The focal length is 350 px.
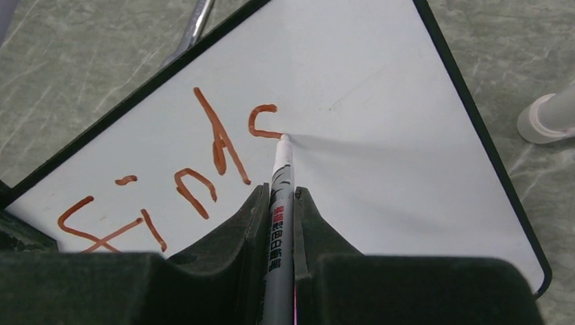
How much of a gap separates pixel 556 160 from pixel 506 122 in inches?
1.98

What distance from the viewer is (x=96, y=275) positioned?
0.110 ft

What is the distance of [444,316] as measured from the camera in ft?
0.100

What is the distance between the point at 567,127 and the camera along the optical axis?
0.235 m

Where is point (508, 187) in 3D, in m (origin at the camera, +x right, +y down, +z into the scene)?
(0.128, 0.014, 0.198)

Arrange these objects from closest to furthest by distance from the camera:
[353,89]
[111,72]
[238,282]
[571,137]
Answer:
[238,282] → [353,89] → [571,137] → [111,72]

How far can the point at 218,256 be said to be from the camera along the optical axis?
0.077 metres

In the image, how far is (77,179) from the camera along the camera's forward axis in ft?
0.608

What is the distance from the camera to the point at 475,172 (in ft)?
0.634

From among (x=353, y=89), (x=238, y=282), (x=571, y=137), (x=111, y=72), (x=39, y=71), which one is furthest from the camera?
(x=39, y=71)

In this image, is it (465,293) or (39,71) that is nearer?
(465,293)

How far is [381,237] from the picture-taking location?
0.215 metres

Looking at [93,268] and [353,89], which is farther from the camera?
[353,89]

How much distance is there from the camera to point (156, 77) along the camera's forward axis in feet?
0.535

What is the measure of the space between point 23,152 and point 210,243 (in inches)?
21.35

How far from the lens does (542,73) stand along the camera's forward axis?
30.0 centimetres

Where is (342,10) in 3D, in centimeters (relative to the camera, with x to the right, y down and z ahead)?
(2.4, -6.6, 14.9)

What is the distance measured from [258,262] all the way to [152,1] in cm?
46.0

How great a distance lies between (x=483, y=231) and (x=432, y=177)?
60mm

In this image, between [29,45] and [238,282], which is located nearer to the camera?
[238,282]

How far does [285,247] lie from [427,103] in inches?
4.37

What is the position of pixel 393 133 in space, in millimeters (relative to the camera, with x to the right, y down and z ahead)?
(55, -15, 180)

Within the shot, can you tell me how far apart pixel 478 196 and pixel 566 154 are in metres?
0.155
